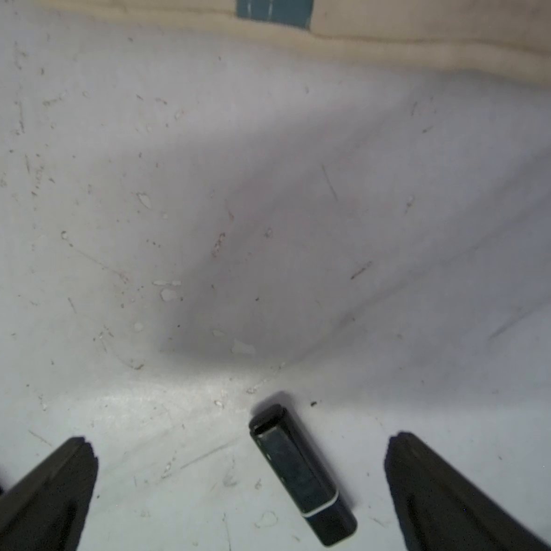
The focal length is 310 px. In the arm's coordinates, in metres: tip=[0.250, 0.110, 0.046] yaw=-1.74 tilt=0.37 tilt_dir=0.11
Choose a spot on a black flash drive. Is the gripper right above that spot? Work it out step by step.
Black flash drive: at (275, 433)
Where the gripper would land: (248, 396)
Offset right in the image ≈ 0.012 m
Offset up in the image ≈ -0.010 m
Image right, in the arm's axes = (cos(yaw), sin(yaw)) = (cos(-1.74), sin(-1.74)) = (-0.168, -0.986)
Image up, in the arm's axes = (-sin(yaw), cos(yaw)) = (0.986, -0.168)
Move = offset right × image right + offset up × image up = 0.012 × (-0.168, -0.986) + (-0.010) × (0.986, -0.168) = (-0.012, -0.010) m
New position = tip + move = (0.250, 0.110) + (-0.012, -0.010) = (0.238, 0.100) m
Length of the move = √((-0.012)² + (-0.010)²) = 0.016 m
Lined up (within 0.02 m)? 0.016 < 0.02, so yes
